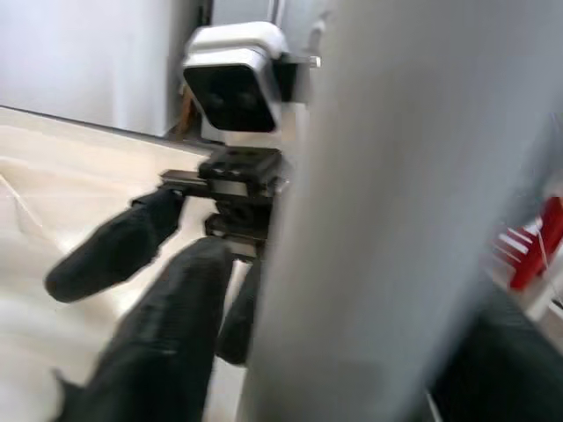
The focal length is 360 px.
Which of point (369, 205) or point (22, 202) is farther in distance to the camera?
point (22, 202)

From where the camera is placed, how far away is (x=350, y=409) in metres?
0.063

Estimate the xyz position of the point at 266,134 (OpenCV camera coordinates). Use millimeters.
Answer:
(-9, -38, 181)

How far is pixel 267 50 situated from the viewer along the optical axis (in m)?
0.158

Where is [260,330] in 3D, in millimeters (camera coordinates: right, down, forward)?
(-5, 23, 69)

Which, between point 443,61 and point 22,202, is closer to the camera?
point 443,61

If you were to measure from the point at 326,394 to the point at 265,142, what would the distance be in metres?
0.144

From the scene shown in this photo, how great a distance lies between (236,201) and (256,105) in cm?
5.0

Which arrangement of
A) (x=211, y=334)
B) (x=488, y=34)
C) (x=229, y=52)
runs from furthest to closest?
(x=229, y=52) → (x=211, y=334) → (x=488, y=34)

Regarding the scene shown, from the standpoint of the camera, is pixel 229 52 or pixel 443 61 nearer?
pixel 443 61

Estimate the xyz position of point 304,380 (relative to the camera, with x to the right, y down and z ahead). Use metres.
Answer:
(0.004, 0.030, 0.063)

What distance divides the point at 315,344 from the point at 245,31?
0.490 feet

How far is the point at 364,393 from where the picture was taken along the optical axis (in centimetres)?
6.2

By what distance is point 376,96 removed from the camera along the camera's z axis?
0.055 meters

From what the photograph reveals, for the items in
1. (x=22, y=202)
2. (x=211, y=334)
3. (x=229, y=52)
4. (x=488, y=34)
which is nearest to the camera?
(x=488, y=34)

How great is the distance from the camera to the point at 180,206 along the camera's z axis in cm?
19.7

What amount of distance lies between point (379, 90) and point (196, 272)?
50 mm

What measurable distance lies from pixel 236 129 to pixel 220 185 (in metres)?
0.030

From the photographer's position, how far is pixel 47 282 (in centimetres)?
14.1

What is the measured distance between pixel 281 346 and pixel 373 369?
16 millimetres

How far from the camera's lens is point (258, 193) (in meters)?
0.181

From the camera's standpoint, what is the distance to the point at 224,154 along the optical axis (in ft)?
0.648

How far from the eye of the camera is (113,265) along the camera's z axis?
0.151 m
